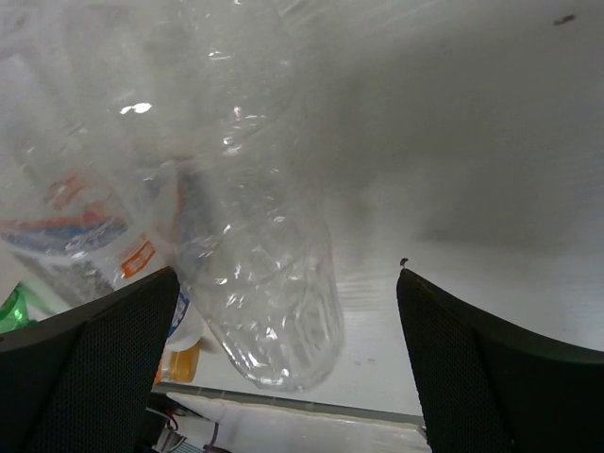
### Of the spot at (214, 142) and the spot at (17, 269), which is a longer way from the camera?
The spot at (17, 269) is further away.

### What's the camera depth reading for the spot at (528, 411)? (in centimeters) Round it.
Somewhere near 6 centimetres.

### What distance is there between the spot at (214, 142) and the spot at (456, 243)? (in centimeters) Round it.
About 11 centimetres.

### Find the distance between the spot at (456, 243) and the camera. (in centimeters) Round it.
It's about 16 centimetres away.

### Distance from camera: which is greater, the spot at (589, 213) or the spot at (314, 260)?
The spot at (314, 260).

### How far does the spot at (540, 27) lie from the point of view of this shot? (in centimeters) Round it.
Estimated at 9 centimetres.

